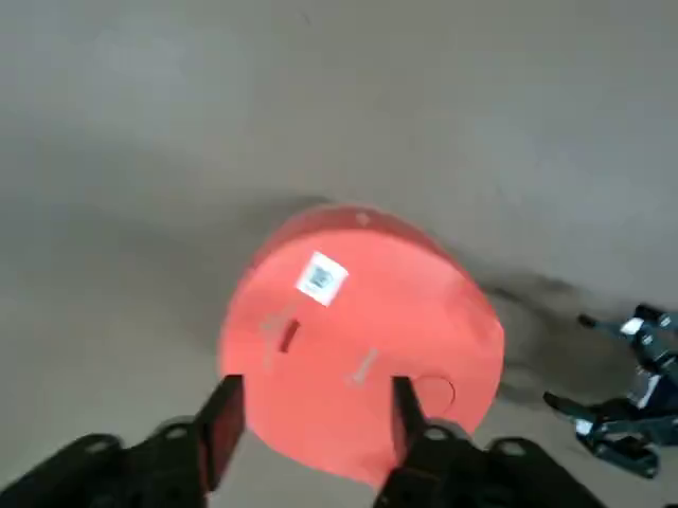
- Please say if the lid at (350, 329) is on the left or right of the tool. Reply in plain English.
- To grasp the lid at (350, 329), the jaws have to slide right.
- find the forward offset of the lid at (350, 329) from the fingertips along the gripper's axis
Reply in plain English.
- Only counting the approach direction, the lid at (350, 329) is forward of the fingertip plane by 10.1 cm.
